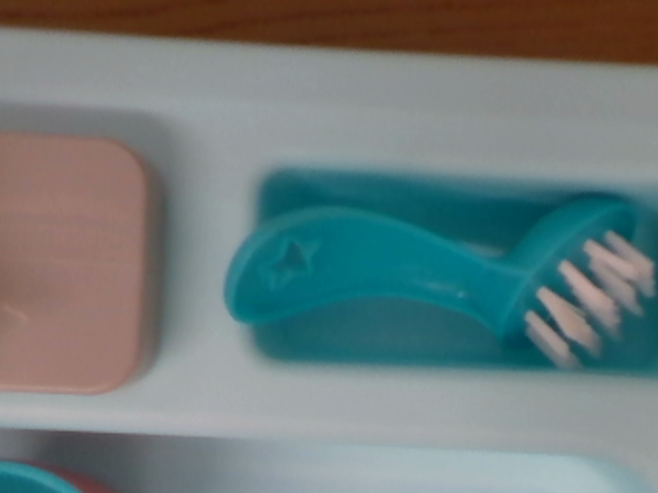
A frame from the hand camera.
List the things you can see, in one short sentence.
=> There is a teal toy-like brush with pale bristles, a pinkish block-like object, a pale tray, part of a teal and red round item, and a brown wooden surface.
How far is the teal brush @ (x=434, y=281) from me, looking through this camera? Use a full sentence.
=> The teal brush @ (x=434, y=281) appears at a camera distance of 0.251 m.
Please compute the straight-line distance between the surface at (x=314, y=198) and the teal brush @ (x=434, y=281). Use a full sentence.
=> A straight line from the surface at (x=314, y=198) to the teal brush @ (x=434, y=281) would be 0.031 m long.
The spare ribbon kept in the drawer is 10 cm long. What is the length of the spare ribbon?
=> 10 cm
Say which is nearer to the lens: the surface at (x=314, y=492) or the surface at (x=314, y=198). Use a full sentence.
=> Looking at the surface at (x=314, y=492) and the surface at (x=314, y=198), what sits nearer the lens is the surface at (x=314, y=198).
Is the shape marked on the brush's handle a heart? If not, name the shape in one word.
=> Star
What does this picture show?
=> A slightly blurry close-up shows a teal plastic brush resting in a recess of a pale tray, beside a pinkish rounded object.
